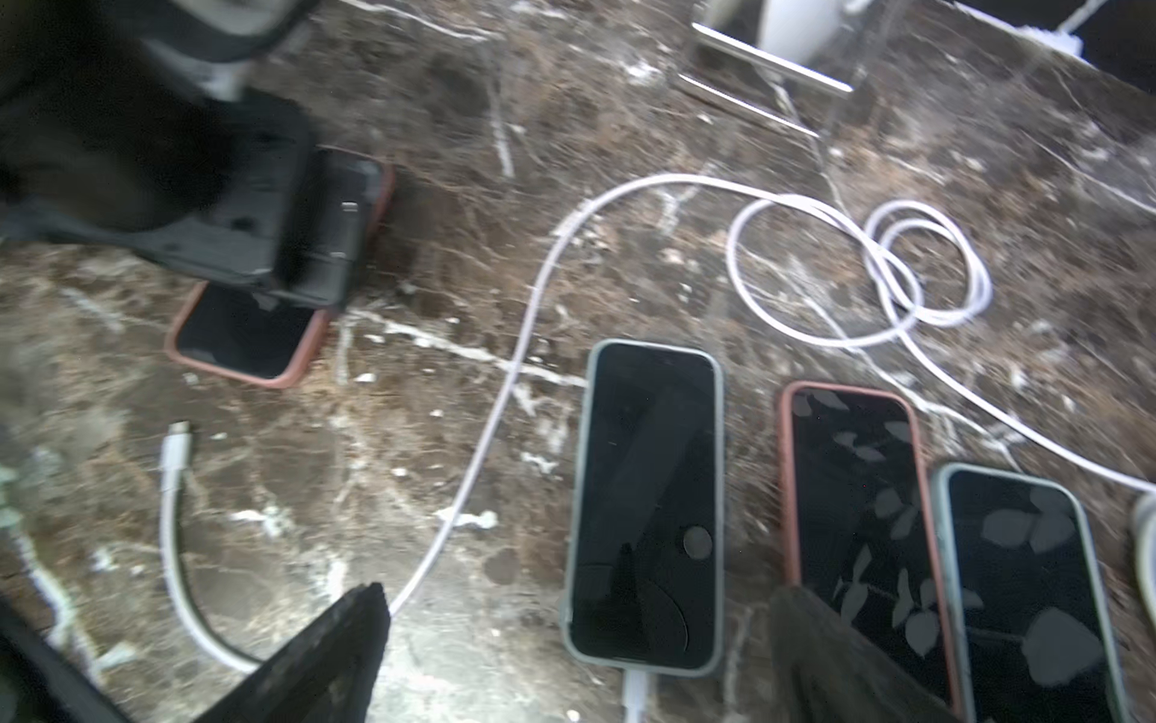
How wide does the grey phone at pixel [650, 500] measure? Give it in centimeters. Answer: 7.4 cm
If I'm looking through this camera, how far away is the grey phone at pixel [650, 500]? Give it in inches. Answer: 8.0 in
